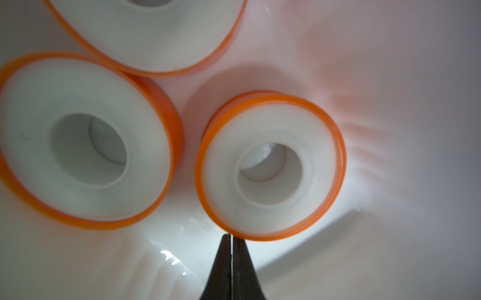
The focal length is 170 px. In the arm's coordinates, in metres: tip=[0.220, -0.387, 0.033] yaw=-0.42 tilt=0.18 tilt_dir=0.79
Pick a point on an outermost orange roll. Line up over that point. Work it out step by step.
Outermost orange roll: pixel (92, 131)
Spot straight below the gripper: (238, 243)
Gap right in the image ≈ -0.069 m
Gap up in the image ≈ 0.060 m
Image right, in the arm's axes = (cos(yaw), sin(yaw)) = (cos(-0.42), sin(-0.42)) = (0.913, -0.408)
Image up, in the arm's axes = (-sin(yaw), cos(yaw)) = (0.408, 0.913)
Move = gap right × image right + gap up × image up = -0.069 × (0.913, -0.408) + 0.060 × (0.408, 0.913) = (-0.039, 0.083) m
Goal = tip + move = (0.220, -0.387) + (-0.039, 0.083) = (0.181, -0.304) m
Distance to move = √((-0.039)² + 0.083²) = 0.092 m
Lined up already (within 0.02 m)? 0.092 ≥ 0.02, so no
